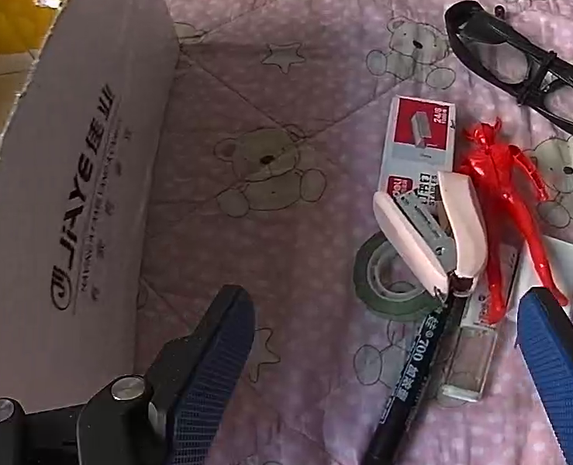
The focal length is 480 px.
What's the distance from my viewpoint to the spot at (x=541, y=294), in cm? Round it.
10 cm
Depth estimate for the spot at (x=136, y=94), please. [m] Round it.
0.24 m
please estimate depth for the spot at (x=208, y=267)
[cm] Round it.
25 cm
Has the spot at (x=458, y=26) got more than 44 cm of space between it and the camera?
no
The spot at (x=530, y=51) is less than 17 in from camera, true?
yes
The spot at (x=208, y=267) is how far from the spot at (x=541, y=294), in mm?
178 mm
